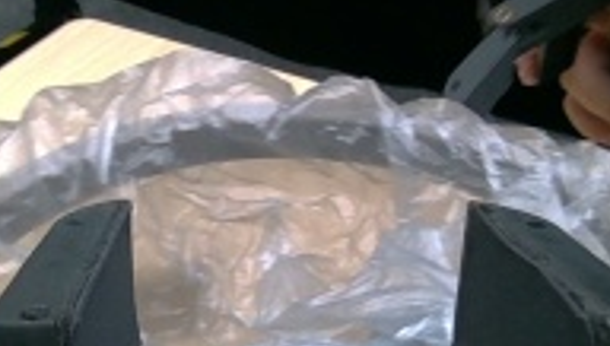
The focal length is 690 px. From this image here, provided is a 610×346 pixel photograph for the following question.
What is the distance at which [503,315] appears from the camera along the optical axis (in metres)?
0.093

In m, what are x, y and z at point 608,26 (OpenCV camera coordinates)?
(0.121, -0.058, 0.292)

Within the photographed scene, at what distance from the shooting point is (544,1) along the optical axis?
24.8 centimetres

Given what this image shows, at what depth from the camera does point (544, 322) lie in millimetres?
84

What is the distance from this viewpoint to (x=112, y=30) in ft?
2.515

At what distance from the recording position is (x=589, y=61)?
11.67 inches

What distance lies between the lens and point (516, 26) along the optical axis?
0.246 meters

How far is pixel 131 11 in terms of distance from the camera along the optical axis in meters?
1.806

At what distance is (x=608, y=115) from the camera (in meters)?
0.294

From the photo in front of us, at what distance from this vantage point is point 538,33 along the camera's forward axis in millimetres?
253
